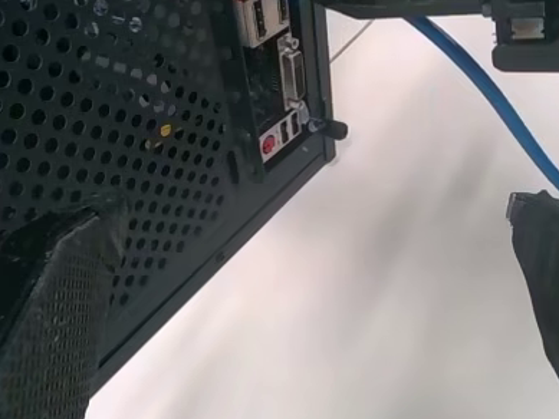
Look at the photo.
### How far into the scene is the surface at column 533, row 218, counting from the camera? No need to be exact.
94mm

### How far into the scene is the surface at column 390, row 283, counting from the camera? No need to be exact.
252mm

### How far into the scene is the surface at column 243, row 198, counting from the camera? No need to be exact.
265mm

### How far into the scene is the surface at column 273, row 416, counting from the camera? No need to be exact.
215mm

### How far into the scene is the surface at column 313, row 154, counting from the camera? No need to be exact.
302mm

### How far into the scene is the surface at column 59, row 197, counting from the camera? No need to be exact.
181mm

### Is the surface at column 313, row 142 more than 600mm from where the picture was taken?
No

